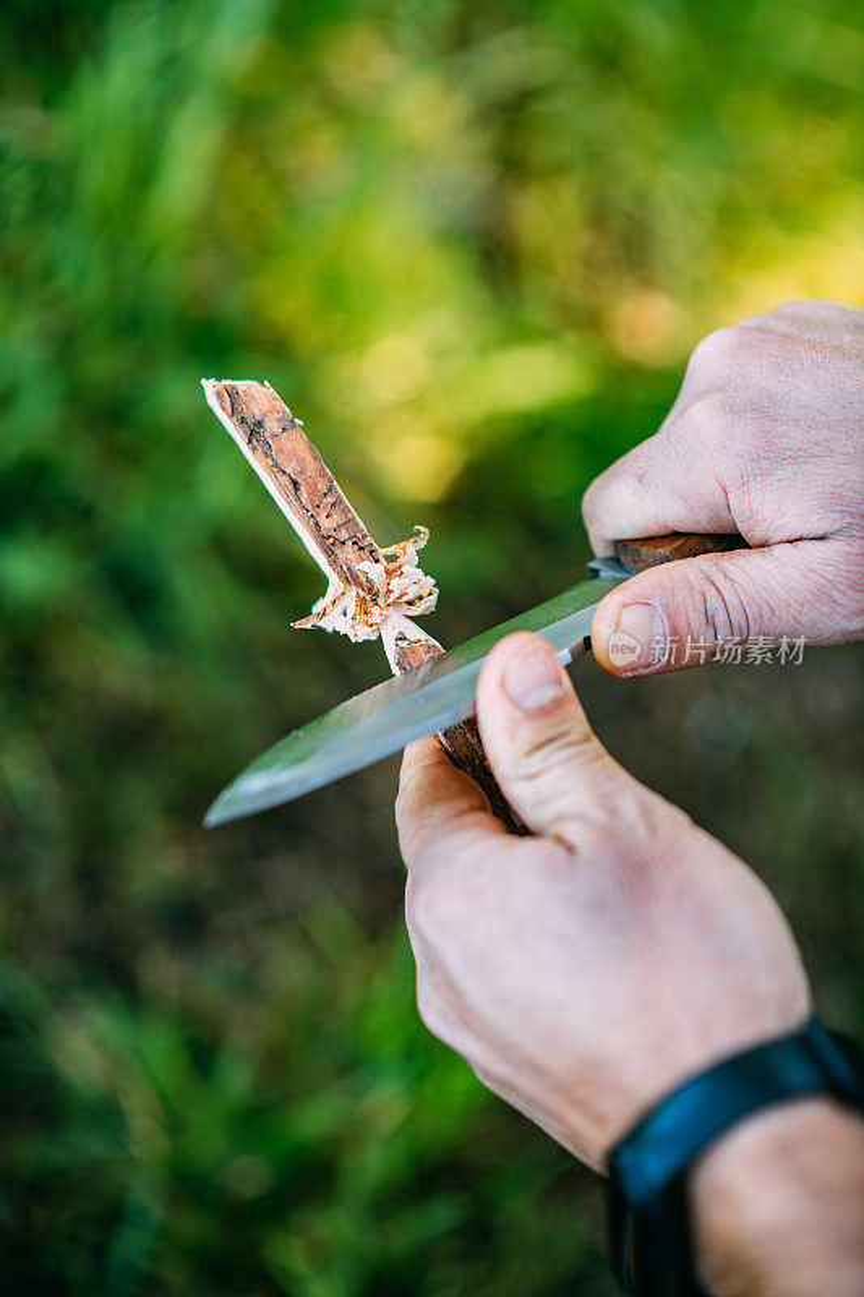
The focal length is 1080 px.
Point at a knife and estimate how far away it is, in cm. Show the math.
Pixel: (438, 686)
Edges: (205, 822), (735, 535)
Span in pixels = √((735 − 205)² + (822 − 535)²) = 603 px
True span ≈ 14.5 cm
Depth = focal length × true span ÷ span in pixels = 1080 × 14.5 ÷ 603 = 26.0 cm
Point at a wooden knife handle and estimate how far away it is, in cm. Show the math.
Pixel: (673, 548)
Edges: (616, 555), (744, 540)
Span in pixels = √((744 − 616)² + (555 − 540)²) = 129 px
True span ≈ 4.1 cm
Depth = focal length × true span ÷ span in pixels = 1080 × 4.1 ÷ 129 = 34.3 cm
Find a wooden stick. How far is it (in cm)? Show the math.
Pixel: (346, 555)
Edges: (229, 380), (527, 830)
Span in pixels = √((527 − 229)² + (830 − 380)²) = 540 px
True span ≈ 14.7 cm
Depth = focal length × true span ÷ span in pixels = 1080 × 14.7 ÷ 540 = 29.4 cm
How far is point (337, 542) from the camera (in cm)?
29.3
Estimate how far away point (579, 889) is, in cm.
25.7
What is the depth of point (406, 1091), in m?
0.44
